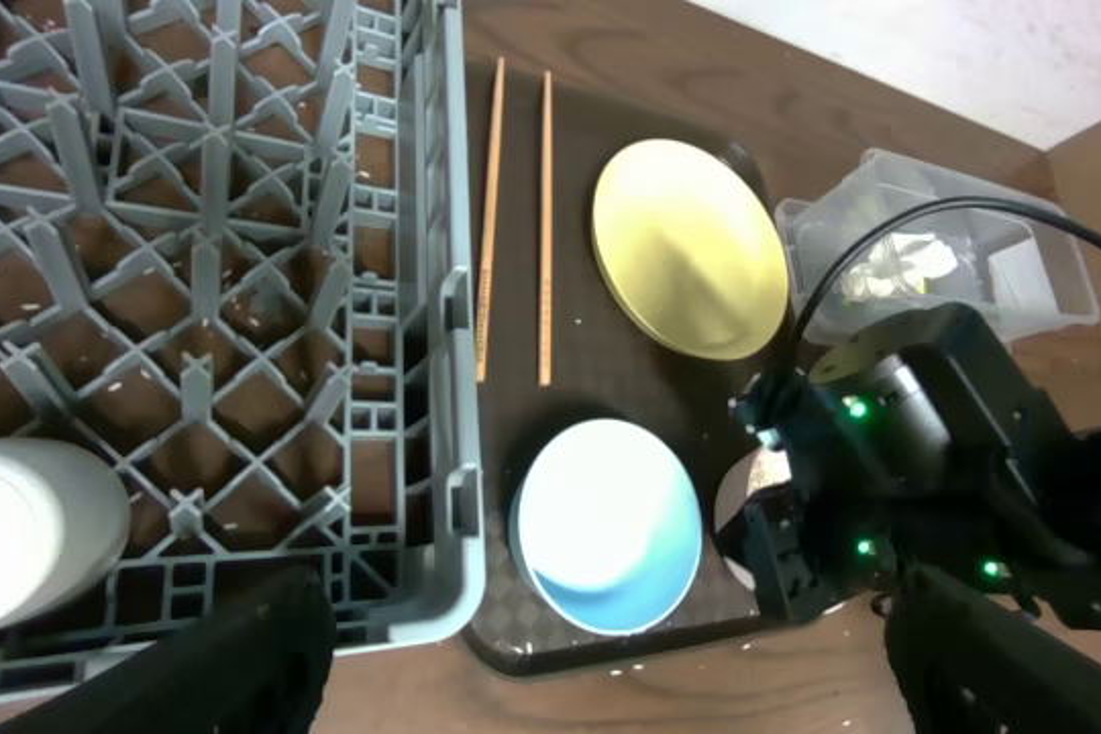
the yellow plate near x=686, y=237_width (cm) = 18.3
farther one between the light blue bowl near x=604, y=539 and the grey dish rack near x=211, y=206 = light blue bowl
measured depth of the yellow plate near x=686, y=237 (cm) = 52.9
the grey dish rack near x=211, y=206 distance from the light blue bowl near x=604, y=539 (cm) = 28.5
